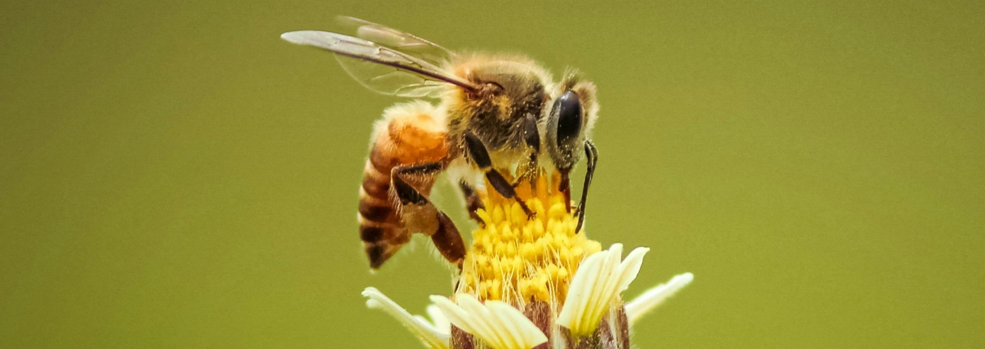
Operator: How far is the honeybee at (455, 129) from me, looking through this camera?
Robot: 0.04 metres.
